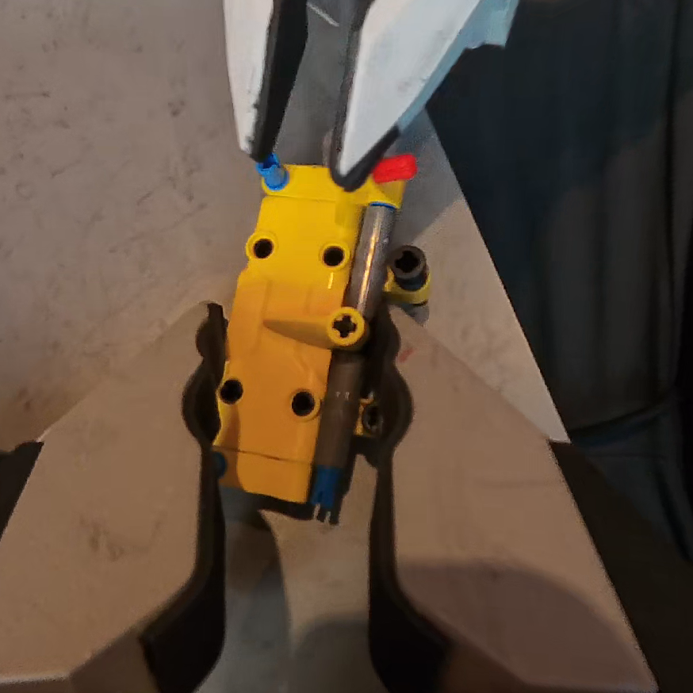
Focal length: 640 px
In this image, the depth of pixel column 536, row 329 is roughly 10.7 inches.
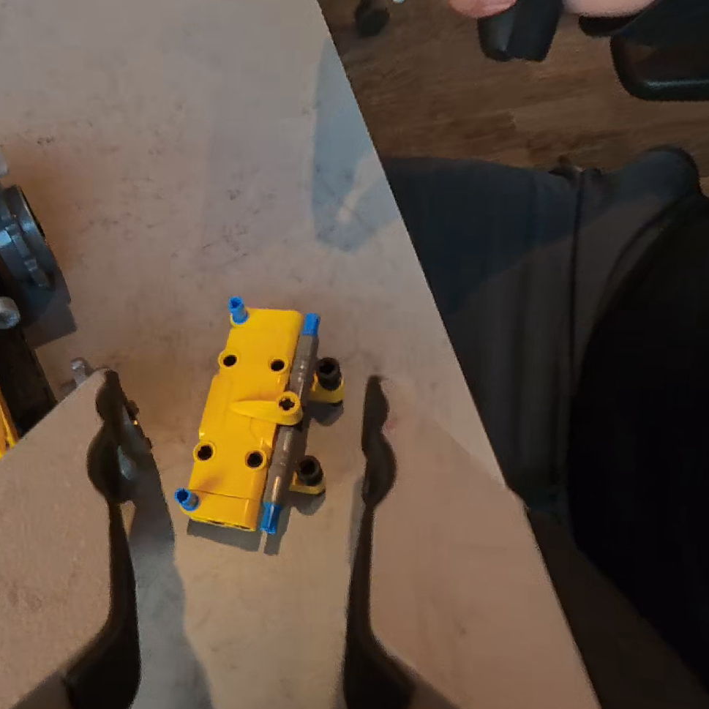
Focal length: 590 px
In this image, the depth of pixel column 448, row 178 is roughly 15.2 inches.
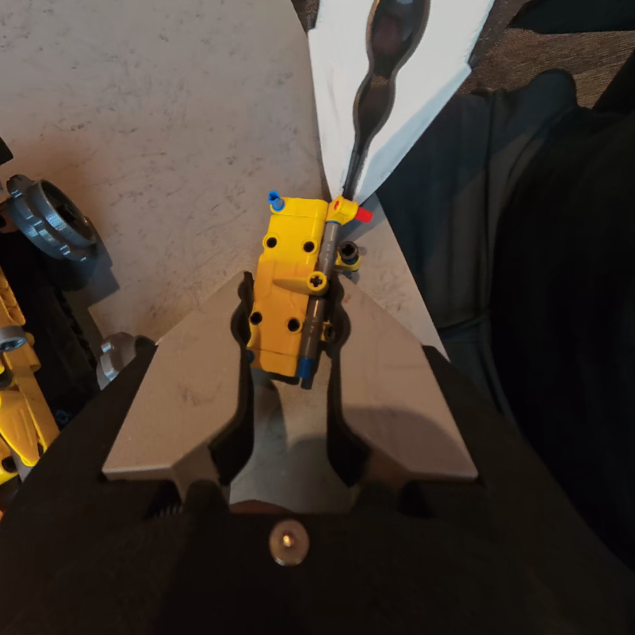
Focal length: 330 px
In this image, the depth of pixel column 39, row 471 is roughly 2.3 inches.
